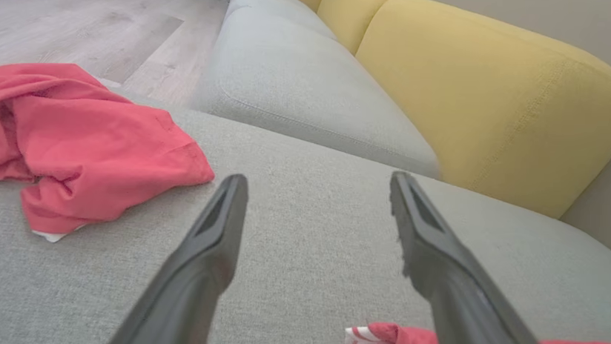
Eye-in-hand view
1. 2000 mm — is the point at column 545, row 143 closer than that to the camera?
Yes
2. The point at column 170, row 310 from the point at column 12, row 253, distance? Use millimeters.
231 mm
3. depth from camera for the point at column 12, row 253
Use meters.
0.234 m
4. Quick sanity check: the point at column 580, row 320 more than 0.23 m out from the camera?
Yes
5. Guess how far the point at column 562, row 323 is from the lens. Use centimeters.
38.7 cm
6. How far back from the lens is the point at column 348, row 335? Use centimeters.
25.8 cm
